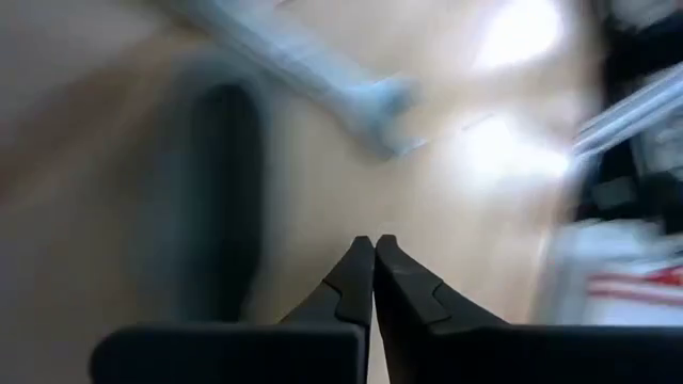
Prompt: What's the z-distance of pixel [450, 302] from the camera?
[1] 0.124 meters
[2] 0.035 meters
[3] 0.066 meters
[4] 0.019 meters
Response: [3] 0.066 meters

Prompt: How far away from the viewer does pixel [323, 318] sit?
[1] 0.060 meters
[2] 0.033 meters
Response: [1] 0.060 meters

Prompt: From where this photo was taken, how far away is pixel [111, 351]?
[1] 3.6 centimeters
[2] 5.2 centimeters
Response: [1] 3.6 centimeters

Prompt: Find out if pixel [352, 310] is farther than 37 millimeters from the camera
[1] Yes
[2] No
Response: [1] Yes

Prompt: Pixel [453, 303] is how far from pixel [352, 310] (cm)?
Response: 1.9 centimeters

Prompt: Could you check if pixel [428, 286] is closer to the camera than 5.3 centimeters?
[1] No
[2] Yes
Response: [1] No

